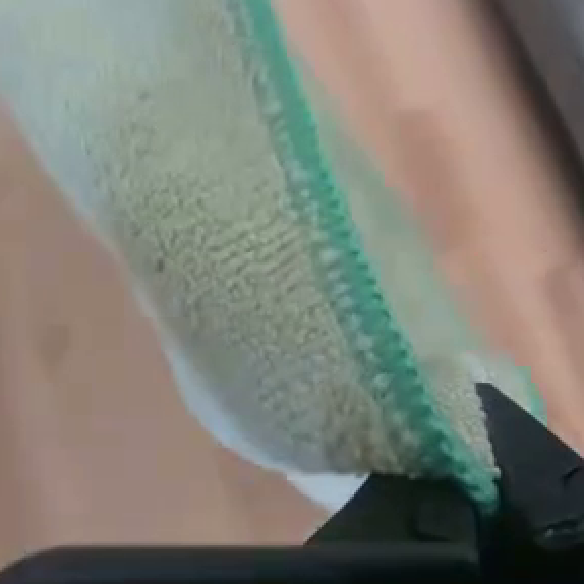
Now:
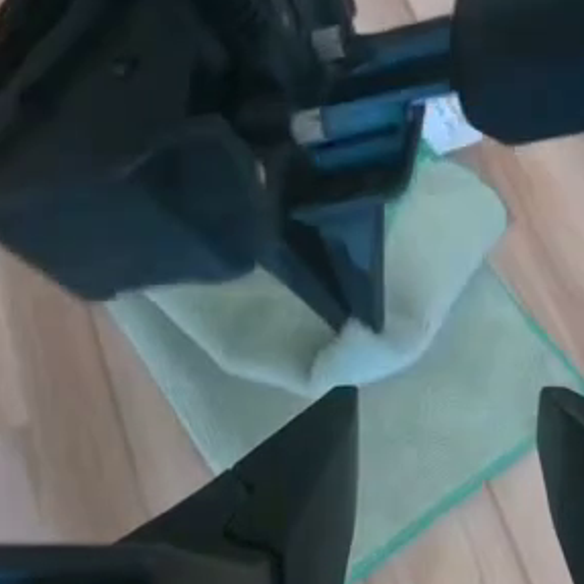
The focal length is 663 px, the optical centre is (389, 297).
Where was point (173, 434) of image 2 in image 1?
[75, 466]
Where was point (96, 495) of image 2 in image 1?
out of view
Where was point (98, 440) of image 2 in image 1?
out of view
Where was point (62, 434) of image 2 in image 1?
out of view
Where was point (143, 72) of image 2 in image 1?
moved
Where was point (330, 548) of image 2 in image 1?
on the gripper
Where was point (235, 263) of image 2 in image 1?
moved
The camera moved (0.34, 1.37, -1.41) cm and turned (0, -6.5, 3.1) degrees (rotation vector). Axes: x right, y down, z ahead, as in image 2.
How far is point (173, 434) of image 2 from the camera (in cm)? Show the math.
Match in image 1: (75, 466)
Lens distortion: small
Without the rotation = (75, 466) rotated by (0, 6.5, -3.1) degrees = (172, 473)
Disparity in y = 473 - 434 = 39 px
Pixels from centre = 473 - 297 = 176 px
Depth = (focal length * move down - pixels from centre * move ahead) / disparity = (663 * 1.37 - 176 * (-1.41)) / 39 = (908.31 - (-248.16)) / 39 = 1156.47 / 39 = 29.7 cm
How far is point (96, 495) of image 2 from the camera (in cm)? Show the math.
Match in image 1: out of view, so can't triangulate
Estimated depth ≈ 27.4 cm
